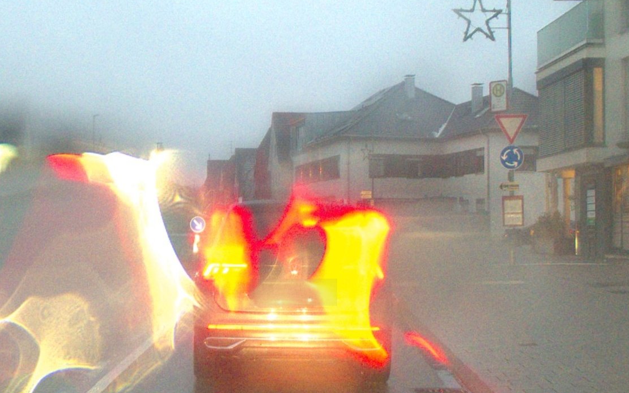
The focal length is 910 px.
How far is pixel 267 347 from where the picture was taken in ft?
24.8

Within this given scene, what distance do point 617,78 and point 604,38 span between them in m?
1.55

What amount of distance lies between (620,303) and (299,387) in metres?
7.73

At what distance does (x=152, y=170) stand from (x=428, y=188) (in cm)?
4789

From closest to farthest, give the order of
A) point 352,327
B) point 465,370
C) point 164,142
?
point 352,327, point 465,370, point 164,142

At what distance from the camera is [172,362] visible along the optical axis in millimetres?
9241

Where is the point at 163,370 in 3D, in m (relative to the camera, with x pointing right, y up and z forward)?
(-1.41, -1.55, 8.48)

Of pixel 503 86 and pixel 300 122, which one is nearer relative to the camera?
pixel 300 122

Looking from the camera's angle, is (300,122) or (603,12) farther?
(603,12)

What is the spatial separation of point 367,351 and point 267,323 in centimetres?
85

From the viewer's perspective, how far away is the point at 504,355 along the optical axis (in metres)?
9.82

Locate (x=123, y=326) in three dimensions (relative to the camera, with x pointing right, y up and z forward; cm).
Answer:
(-253, -165, 1200)

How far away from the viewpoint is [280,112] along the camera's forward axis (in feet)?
25.1

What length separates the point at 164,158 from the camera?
25.5 meters

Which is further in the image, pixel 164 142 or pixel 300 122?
pixel 164 142

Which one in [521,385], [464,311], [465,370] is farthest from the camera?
[464,311]

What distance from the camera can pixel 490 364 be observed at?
9.31 meters

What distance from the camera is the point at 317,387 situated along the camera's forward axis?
25.5 feet

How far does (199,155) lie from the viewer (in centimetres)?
2563

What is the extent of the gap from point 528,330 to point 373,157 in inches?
2314

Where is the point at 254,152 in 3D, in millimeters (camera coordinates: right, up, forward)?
(-502, 352, 7650)

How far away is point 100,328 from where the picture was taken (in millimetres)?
11717

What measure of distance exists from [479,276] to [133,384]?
40.9 feet
